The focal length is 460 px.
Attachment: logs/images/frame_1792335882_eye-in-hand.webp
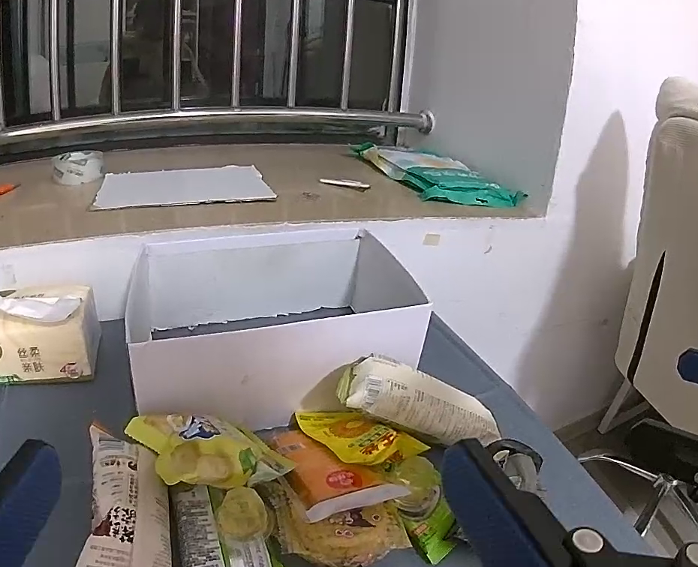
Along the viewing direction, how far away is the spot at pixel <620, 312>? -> 44.7 inches.
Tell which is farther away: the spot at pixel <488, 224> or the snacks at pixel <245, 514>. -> The spot at pixel <488, 224>.
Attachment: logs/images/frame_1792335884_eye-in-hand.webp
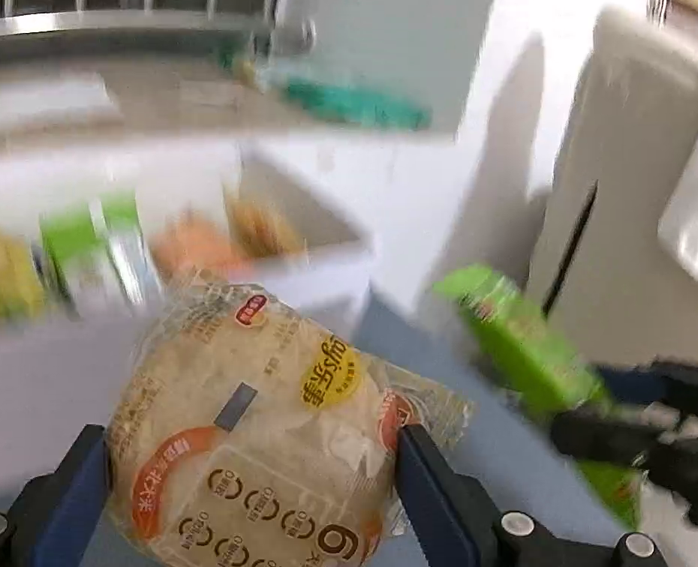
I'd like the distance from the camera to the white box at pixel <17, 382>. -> 6.6 inches.
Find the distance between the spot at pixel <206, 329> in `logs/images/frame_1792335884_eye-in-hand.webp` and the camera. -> 5.0 inches.
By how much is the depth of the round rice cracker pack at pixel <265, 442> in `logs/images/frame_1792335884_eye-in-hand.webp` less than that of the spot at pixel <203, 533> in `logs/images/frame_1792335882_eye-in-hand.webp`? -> 7.2 inches.
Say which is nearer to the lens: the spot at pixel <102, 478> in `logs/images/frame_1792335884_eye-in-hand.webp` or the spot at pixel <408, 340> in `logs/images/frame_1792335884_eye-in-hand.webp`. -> The spot at pixel <102, 478> in `logs/images/frame_1792335884_eye-in-hand.webp`.
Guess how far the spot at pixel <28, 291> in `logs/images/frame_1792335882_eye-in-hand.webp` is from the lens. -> 16.8 inches.
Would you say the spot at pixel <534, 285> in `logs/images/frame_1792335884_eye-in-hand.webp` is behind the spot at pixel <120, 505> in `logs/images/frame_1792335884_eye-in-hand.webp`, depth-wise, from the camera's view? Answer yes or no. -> Yes.
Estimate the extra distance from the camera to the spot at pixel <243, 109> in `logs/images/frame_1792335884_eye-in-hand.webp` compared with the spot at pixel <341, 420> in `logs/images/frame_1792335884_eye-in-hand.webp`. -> 17.2 inches.
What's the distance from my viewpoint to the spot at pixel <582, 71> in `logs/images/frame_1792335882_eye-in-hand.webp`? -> 27.8 inches.
